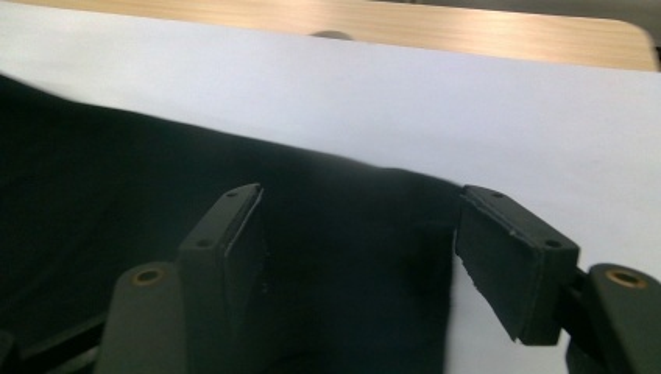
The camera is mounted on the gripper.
Input: If you stretched a string from the point at (x=243, y=42) straight to the point at (x=563, y=148), how long would it be?
1: 160 millimetres
2: 552 millimetres
3: 365 millimetres
4: 241 millimetres
Output: 4
Input: If you stretched a string from the point at (x=390, y=69) straight to the point at (x=396, y=357), how long would it be?
1: 96 millimetres
2: 375 millimetres
3: 190 millimetres
4: 49 millimetres
Output: 3
Input: If you stretched a string from the point at (x=16, y=112) straight to the point at (x=167, y=195), how long would it be?
1: 234 millimetres
2: 157 millimetres
Output: 2
Input: farther from camera: the point at (x=16, y=112) than the point at (x=167, y=195)?
1: Yes
2: No
Output: 1
Input: What is the distance between the camera and the point at (x=243, y=42)?
1: 81 millimetres
2: 44 millimetres
3: 150 millimetres
4: 279 millimetres
Output: 4
